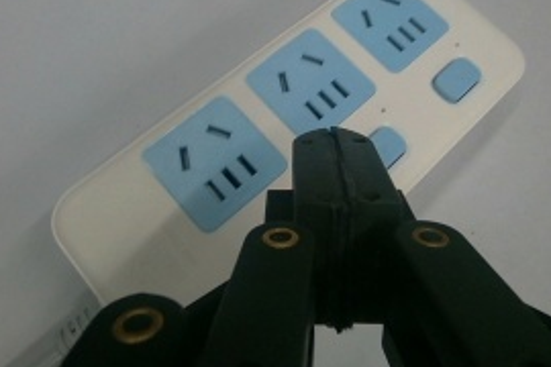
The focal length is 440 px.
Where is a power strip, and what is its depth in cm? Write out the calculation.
Location: (294, 111)
Endpoints: (95, 290), (478, 16)
Size in pixels = √((478 - 95)² + (290 - 16)²) = 471 px
True size ≈ 16.5 cm
Distance = focal length · true size / size in pixels = 440 · 16.5 / 471 = 15.4 cm
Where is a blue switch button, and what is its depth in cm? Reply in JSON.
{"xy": [388, 143], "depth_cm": 14.9}
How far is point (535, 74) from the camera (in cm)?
20.0
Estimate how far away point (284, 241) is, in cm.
6.9
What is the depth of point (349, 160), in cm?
9.0
